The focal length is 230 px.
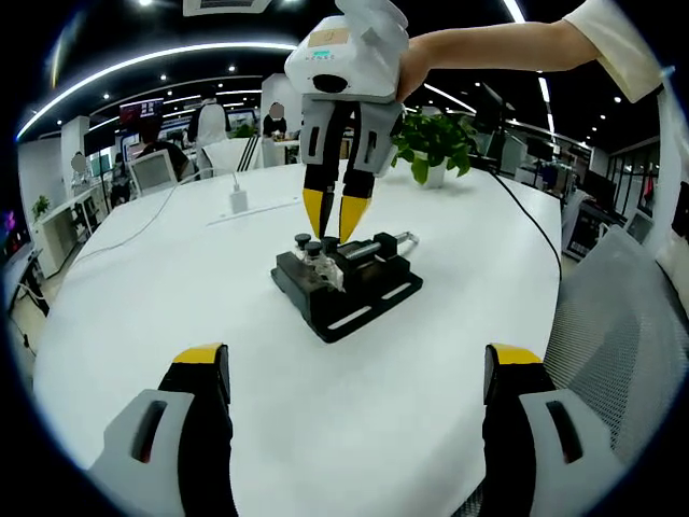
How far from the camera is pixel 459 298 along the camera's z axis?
0.852 ft

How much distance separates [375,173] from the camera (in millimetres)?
174

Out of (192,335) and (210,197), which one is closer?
(192,335)

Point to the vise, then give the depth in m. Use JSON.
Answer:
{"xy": [354, 305], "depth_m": 0.240}

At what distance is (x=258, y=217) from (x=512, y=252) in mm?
538

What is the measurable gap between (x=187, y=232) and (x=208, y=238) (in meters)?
0.08

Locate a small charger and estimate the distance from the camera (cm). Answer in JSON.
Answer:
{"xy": [239, 200], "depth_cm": 45.4}

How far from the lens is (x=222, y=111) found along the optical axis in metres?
1.74

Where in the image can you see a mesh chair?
(613,323)

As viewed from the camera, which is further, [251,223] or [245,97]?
[245,97]

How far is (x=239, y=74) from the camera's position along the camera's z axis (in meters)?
3.83

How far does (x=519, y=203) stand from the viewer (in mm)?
744

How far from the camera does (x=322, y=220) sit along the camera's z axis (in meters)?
0.20

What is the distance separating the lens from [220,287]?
0.836 ft

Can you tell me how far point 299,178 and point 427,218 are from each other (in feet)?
1.71

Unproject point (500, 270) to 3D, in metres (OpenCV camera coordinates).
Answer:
(0.241, 0.031, 0.317)

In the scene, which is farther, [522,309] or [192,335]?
[522,309]

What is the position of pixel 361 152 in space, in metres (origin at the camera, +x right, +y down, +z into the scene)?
(0.006, -0.078, 0.168)

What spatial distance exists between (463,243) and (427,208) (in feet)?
0.65

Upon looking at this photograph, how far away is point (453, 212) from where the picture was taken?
21.67 inches
